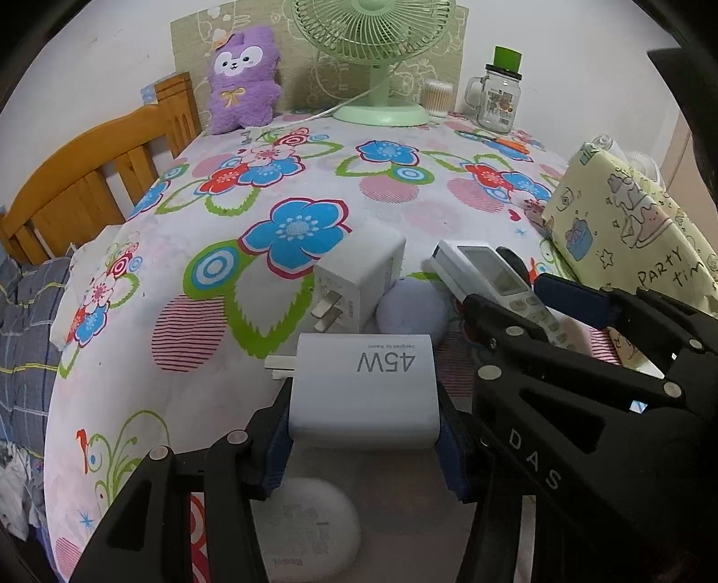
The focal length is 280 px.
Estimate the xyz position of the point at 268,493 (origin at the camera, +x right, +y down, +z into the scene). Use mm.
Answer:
(-27, 57, 61)

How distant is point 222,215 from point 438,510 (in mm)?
255

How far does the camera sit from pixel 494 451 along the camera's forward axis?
6.2 centimetres

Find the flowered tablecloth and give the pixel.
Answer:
(314, 178)

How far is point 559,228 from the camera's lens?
0.19m

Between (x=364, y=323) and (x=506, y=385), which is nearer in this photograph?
(x=506, y=385)

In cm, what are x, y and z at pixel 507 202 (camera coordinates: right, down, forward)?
(14.9, -9.2, 24.1)

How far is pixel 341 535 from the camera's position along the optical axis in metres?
0.07

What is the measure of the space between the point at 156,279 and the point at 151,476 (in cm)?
16.5

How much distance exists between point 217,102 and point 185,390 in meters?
0.47

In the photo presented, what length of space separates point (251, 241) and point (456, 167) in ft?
0.78

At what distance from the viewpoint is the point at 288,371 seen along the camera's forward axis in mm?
121

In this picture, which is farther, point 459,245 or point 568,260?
point 568,260

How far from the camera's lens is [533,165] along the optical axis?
0.33m

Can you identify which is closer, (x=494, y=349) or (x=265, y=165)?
(x=494, y=349)

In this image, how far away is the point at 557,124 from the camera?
0.53 metres

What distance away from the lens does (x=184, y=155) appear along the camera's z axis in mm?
343

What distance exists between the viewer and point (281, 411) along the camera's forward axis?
0.290 ft

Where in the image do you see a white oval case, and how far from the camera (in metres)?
[309,530], 0.069 metres

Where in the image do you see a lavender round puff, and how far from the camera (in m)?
(411,314), 0.142 m
